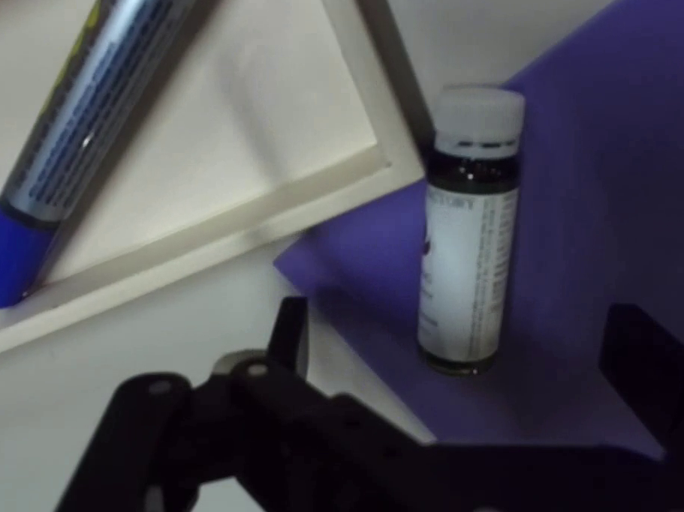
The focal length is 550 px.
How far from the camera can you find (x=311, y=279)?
176 millimetres

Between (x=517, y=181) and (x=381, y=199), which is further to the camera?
(x=381, y=199)

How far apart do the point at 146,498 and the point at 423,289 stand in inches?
3.76

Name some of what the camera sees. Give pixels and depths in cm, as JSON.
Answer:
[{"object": "bottle", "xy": [468, 270], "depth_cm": 14.5}, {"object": "mat", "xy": [624, 135], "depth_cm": 15.0}]

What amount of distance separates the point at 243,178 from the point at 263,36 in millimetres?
40

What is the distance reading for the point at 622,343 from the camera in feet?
0.483

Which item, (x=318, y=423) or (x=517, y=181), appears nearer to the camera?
(x=318, y=423)

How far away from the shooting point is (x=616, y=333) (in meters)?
0.151

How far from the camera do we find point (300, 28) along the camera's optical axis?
0.146m

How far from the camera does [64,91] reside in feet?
0.470

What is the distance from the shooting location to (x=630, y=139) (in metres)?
0.150

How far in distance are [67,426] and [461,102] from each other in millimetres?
184

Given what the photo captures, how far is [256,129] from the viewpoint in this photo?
0.158 meters

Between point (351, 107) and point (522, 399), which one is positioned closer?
point (351, 107)

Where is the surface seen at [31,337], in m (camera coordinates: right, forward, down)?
(-0.092, 0.165, 0.024)

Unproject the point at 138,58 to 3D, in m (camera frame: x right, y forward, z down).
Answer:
(-0.051, 0.140, -0.050)

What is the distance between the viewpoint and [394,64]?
0.489 feet
